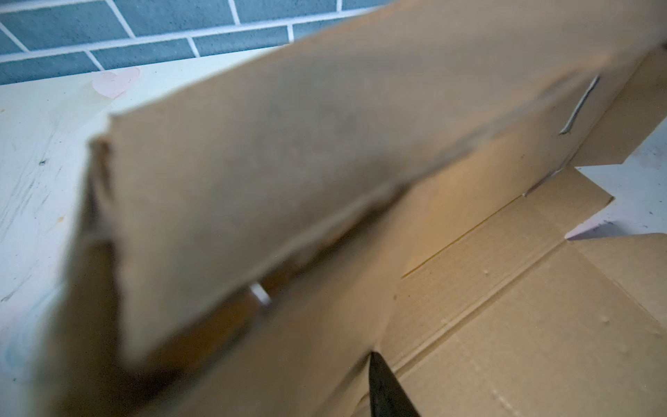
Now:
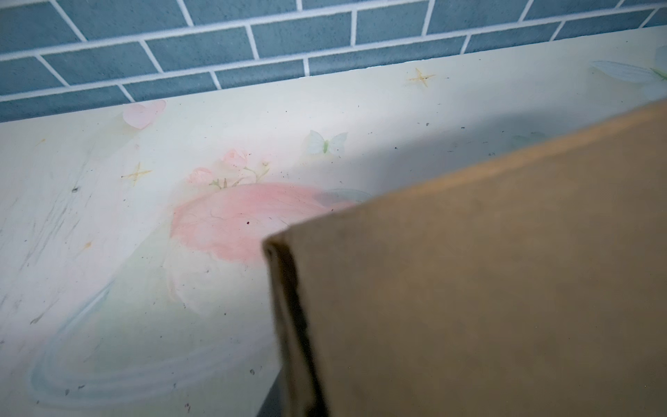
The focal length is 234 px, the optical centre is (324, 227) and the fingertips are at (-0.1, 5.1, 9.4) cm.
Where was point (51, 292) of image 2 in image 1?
[22, 269]
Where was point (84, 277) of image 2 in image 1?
[58, 252]
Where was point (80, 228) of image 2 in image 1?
[51, 202]
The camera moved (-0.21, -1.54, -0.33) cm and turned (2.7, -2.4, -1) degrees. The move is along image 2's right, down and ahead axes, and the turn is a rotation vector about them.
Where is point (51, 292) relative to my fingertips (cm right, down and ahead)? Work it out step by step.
Same point in image 1: (22, 269)
Lens distortion: small, but non-square pixels can throw off triangulation
Depth ≈ 19.1 cm
Right of the camera ≈ -22.4 cm
Down from the camera ≈ 4.8 cm
From the fingertips = (right, down, depth) − fingertips = (-22.4, 4.8, 19.1) − (-0.1, 5.1, 9.4) = (-22.3, -0.3, 9.7) cm
If I closed now, would that point be between the fingertips? no
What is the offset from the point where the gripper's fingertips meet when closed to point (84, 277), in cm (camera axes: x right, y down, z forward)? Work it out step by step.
Same point in image 1: (58, 252)
Lens distortion: small, but non-square pixels can throw off triangulation
Depth ≈ 19.5 cm
Right of the camera ≈ -20.0 cm
Down from the camera ≈ 3.8 cm
From the fingertips = (right, down, depth) − fingertips = (-20.0, 3.8, 19.5) − (-0.1, 5.1, 9.4) = (-19.9, -1.3, 10.1) cm
If I closed now, would that point be between the fingertips? no
